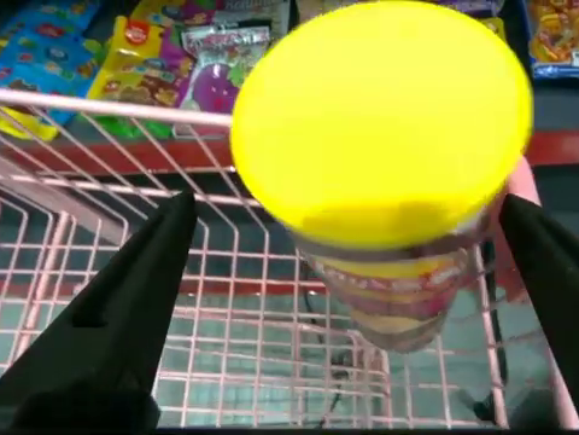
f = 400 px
* **depth of the upright yellow-lidded can near (382, 121):** 0.09 m
* **camera-to-pixel (475, 160) distance:** 0.08 m
* **pixel (445, 204)/pixel (317, 28) farther from lens:** pixel (317, 28)
